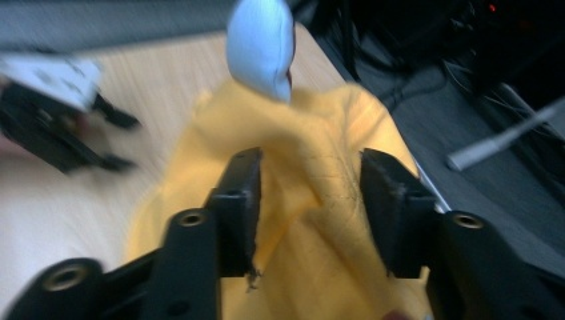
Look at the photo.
What's the camera depth reading for the spot at (376, 47)?
(A) 0.915 metres
(B) 1.462 metres
B
Is the spot at (115, 236) more in the foreground than the spot at (552, 191)?
(A) No
(B) Yes
B
Is the camera closer to the spot at (61, 32) than to the spot at (84, 160)?
(A) Yes
(B) No
B
From where this photo was taken, how far away is the spot at (200, 91)?
(A) 0.457 metres
(B) 0.234 metres
A
Give me the depth of the spot at (16, 222).
(A) 0.309 metres
(B) 0.175 metres
A
How far are the spot at (84, 160) and the spot at (376, 47) from each other?
(A) 2.071 metres
(B) 0.726 metres
(C) 1.029 metres
(D) 1.460 metres
D
